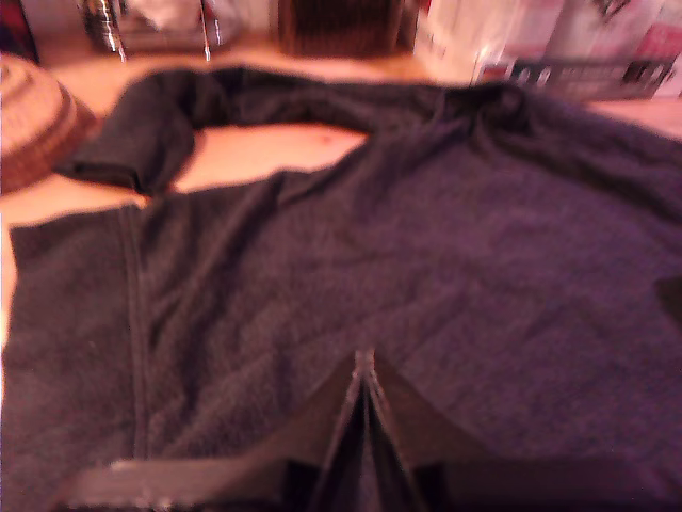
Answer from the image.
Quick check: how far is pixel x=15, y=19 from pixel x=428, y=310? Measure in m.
0.489
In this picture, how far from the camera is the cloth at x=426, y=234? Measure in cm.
36.0
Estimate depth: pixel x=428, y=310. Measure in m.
0.305
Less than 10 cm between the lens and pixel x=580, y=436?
No
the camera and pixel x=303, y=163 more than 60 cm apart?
No
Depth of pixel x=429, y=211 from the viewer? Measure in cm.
37.9
